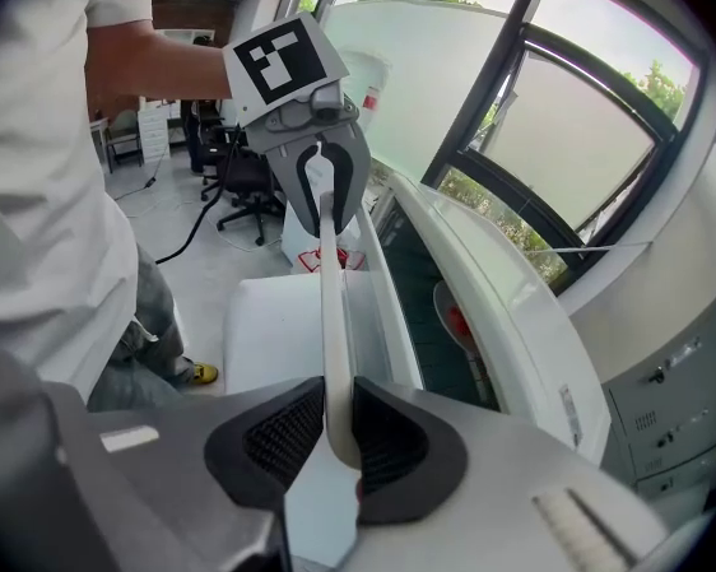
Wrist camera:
What's the z-distance of the handle bar at [334, 335] from the camera? 12.3 centimetres
Distance to the spot at pixel [284, 259] exceeds distance to the spot at pixel [454, 310] by how much? 100.0 centimetres
Which of the two, the spot at pixel [307, 228] or the spot at pixel [415, 176], is further from the camera? the spot at pixel [415, 176]
What's the 3D distance the spot at pixel [445, 187] to the spot at pixel [284, 259]? 114.0 centimetres
What distance separates the spot at pixel [408, 115] from the handle bar at [334, 335]? 140.0 centimetres
Is the camera more than 40 centimetres away from the spot at pixel [431, 171]? yes
How much distance separates the camera from the spot at pixel [408, 115]? 95.1 centimetres
The spot at pixel [445, 187] is how far from the camera? 103.5 centimetres
